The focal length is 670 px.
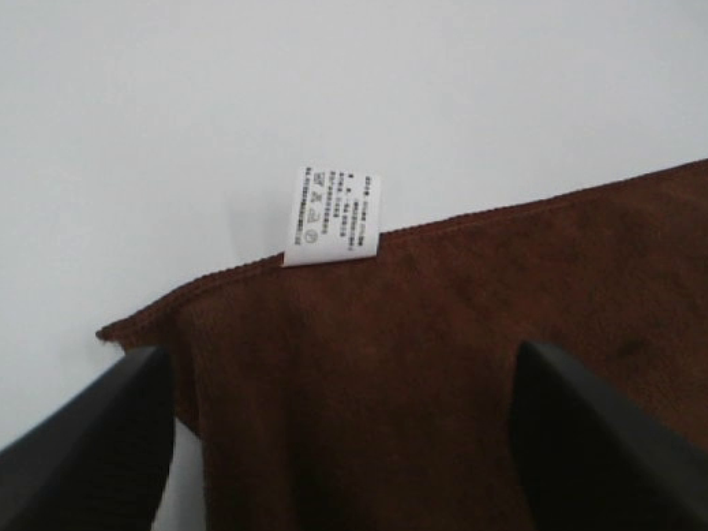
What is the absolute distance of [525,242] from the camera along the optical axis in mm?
211

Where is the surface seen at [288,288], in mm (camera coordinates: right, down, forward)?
(-19, 7, 198)

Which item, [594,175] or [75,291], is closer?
[75,291]

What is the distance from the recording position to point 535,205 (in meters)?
0.219

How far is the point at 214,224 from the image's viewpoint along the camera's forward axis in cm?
21.2

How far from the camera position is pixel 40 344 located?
0.189 m

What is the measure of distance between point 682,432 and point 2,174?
217 millimetres

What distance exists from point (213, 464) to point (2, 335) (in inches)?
2.87

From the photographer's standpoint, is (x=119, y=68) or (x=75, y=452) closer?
(x=75, y=452)

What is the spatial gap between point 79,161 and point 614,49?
0.673ft

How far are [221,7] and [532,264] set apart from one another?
0.540 ft

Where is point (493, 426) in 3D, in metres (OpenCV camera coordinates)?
(0.036, 0.041, 0.179)

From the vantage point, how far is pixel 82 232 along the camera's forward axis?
209mm

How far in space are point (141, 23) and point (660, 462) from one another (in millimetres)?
249

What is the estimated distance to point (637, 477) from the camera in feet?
0.263

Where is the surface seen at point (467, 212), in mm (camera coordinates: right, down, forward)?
(37, -17, 218)

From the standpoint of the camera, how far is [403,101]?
0.802 feet

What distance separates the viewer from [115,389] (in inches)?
3.88

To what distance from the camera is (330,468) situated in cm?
17.1

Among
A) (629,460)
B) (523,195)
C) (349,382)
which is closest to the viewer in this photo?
(629,460)

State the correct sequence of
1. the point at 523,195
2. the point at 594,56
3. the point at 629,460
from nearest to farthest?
the point at 629,460 < the point at 523,195 < the point at 594,56

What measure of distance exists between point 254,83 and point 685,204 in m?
0.154
